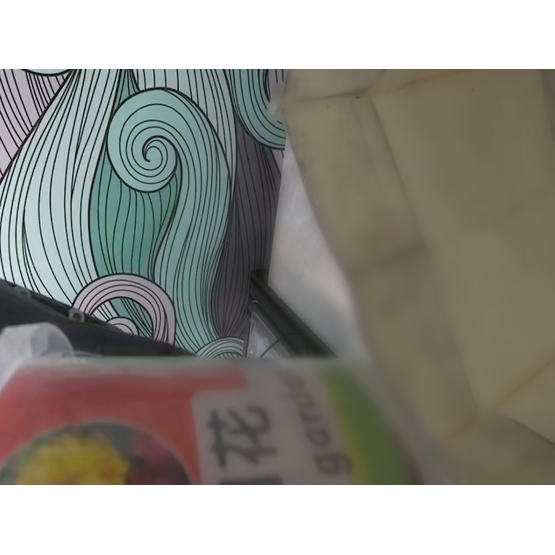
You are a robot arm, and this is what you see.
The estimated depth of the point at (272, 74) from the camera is 68 centimetres.
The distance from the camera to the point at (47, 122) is 55 centimetres.
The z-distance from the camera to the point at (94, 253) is 66 centimetres.
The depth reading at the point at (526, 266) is 20 centimetres.
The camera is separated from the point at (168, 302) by 76 centimetres.
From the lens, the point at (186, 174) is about 68 centimetres away.
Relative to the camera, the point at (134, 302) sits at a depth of 72 centimetres.
